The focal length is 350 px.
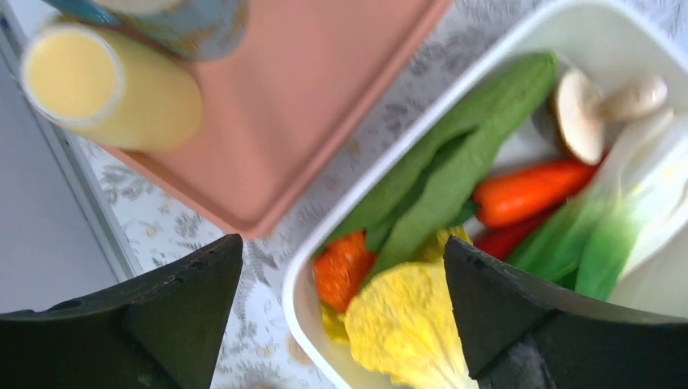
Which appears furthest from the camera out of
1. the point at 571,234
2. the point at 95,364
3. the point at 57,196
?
the point at 57,196

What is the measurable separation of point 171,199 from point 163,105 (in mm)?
113

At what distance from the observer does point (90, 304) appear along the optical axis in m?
0.074

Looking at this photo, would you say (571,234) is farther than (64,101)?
Yes

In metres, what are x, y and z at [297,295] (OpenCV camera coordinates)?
(-0.037, 0.075, 0.268)

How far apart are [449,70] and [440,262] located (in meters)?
0.182

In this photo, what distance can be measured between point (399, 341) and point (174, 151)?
247 millimetres

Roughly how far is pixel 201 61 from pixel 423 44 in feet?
0.651

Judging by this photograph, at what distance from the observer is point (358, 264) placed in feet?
0.893

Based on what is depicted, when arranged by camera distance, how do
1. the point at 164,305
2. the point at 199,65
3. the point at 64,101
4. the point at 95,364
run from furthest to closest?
the point at 199,65 → the point at 64,101 → the point at 164,305 → the point at 95,364

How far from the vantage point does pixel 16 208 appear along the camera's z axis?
30.0cm

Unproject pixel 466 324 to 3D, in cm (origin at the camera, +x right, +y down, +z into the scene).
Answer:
(4.1, 4.3, 11.7)

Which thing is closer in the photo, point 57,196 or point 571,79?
point 571,79

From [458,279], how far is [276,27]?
266 millimetres

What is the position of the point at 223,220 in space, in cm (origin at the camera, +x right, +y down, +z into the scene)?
(-10.5, 1.9, 29.8)

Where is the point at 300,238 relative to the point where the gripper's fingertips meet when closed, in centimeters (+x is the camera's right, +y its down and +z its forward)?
(-4.1, 2.0, 18.8)

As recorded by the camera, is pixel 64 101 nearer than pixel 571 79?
Yes

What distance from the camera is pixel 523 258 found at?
0.925 ft

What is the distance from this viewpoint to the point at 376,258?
0.902ft

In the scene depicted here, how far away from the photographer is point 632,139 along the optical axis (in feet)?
0.931

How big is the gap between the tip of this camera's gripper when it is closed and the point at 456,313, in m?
0.053

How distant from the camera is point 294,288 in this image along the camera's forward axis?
0.860ft

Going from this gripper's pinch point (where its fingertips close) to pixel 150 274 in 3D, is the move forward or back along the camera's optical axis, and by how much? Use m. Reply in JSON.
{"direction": "back", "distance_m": 0.051}

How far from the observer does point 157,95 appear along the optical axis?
0.770 ft

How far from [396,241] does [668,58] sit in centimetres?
24.3

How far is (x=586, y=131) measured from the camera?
0.952 ft

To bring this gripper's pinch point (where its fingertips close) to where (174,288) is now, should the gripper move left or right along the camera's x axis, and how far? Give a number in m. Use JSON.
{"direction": "left", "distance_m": 0.042}
